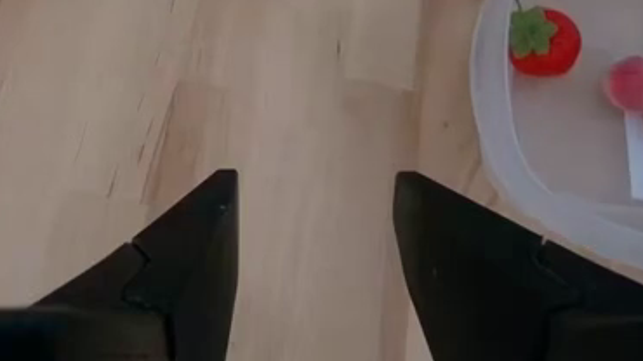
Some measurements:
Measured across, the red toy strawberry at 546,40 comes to 4.0 cm.
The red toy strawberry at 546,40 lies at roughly 31.1 cm from the camera.
